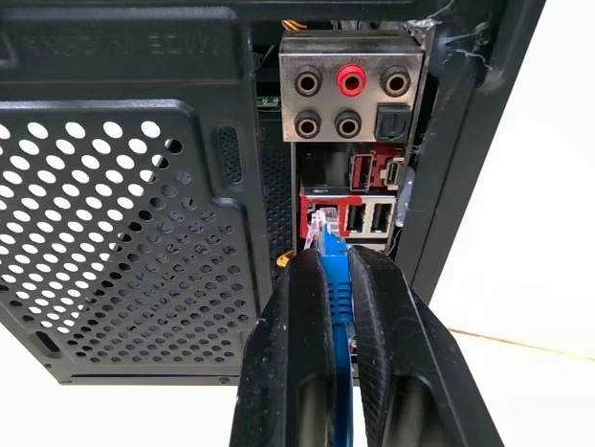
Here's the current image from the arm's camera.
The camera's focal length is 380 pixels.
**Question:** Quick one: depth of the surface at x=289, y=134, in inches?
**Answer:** 4 inches

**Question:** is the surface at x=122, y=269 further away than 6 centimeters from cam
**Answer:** Yes

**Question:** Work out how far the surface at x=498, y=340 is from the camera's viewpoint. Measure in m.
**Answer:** 0.24 meters

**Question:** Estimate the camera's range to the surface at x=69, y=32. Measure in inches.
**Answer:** 3 inches

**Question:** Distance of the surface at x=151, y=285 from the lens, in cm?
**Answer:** 15 centimeters

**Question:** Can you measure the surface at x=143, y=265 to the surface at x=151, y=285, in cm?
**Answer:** 1 centimeter

